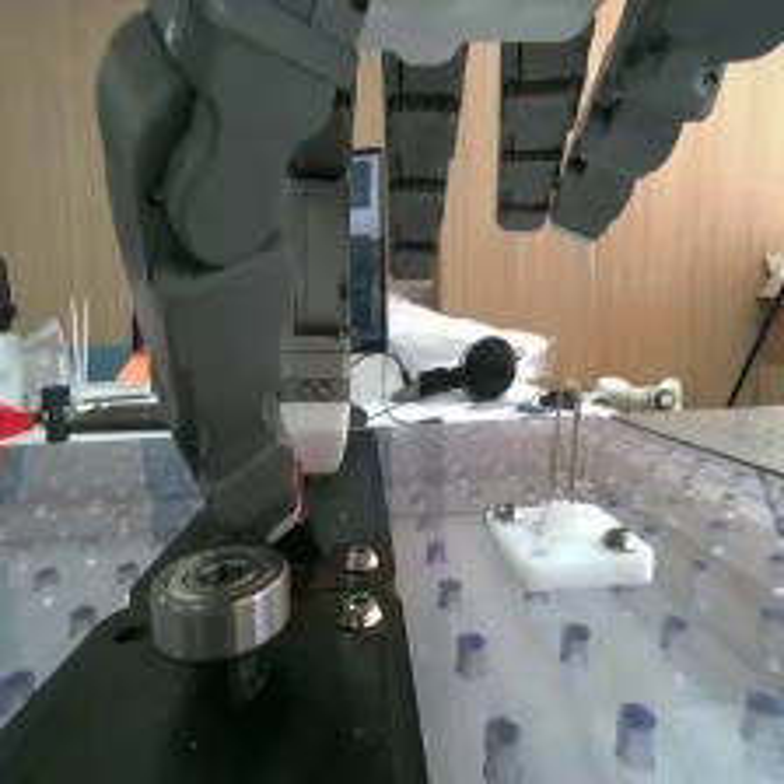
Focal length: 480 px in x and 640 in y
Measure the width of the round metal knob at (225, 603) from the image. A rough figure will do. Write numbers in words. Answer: twenty-two millimetres
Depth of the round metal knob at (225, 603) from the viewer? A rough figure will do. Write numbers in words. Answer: seventy-eight millimetres
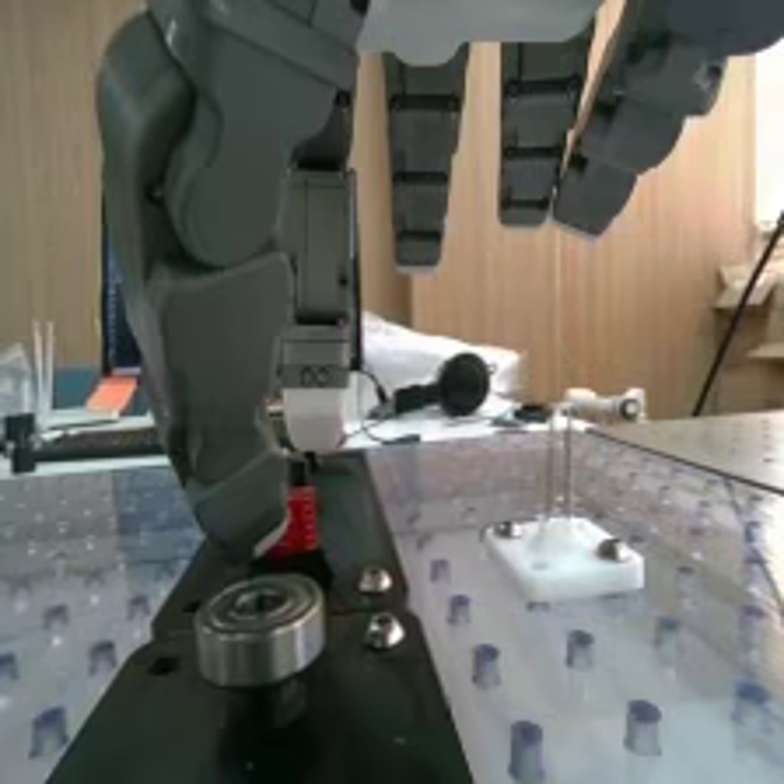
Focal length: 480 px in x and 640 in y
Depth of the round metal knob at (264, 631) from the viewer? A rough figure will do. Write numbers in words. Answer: eighty-three millimetres
